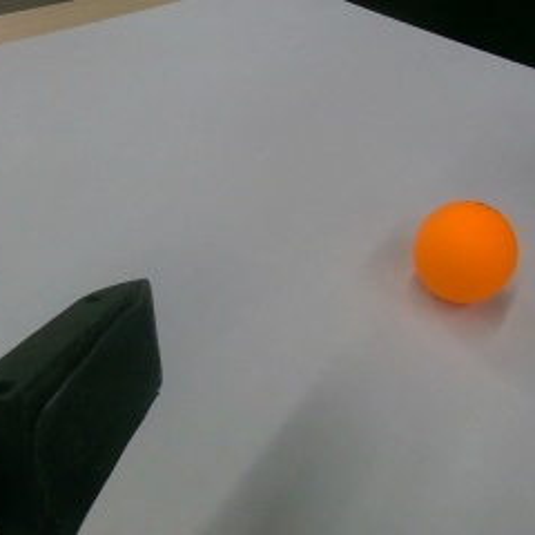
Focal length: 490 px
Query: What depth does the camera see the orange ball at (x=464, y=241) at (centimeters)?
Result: 17.6 cm.
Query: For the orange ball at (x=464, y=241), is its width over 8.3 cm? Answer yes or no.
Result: No.
